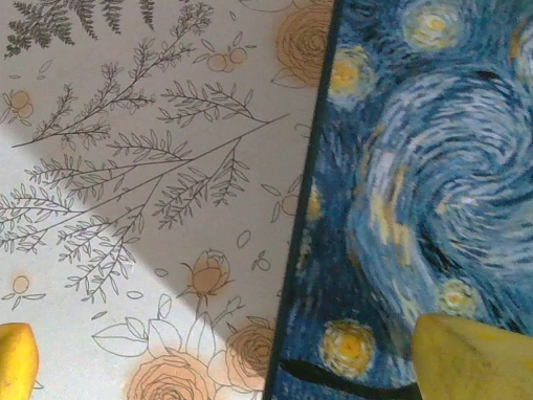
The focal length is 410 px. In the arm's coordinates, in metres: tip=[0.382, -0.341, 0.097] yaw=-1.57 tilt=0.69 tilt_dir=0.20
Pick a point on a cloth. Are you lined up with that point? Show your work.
Cloth: pixel (86, 150)
Where the gripper would land, going straight down: (251, 314)
Gap right in the picture ≈ -0.079 m
Gap up in the picture ≈ 0.078 m
Picture right, in the arm's axes = (cos(yaw), sin(yaw)) = (cos(-1.57), sin(-1.57)) = (0.001, -1.000)
Picture up, in the arm's axes = (-sin(yaw), cos(yaw)) = (1.000, 0.001)
Move = gap right · picture right + gap up · picture up = -0.079 · (0.001, -1.000) + 0.078 · (1.000, 0.001) = (0.078, 0.079) m
Goal = tip + move = (0.382, -0.341) + (0.078, 0.079) = (0.460, -0.262) m
Distance to move = √(0.078² + 0.079²) = 0.111 m
Lined up (within 0.02 m)? 0.111 ≥ 0.02, so no
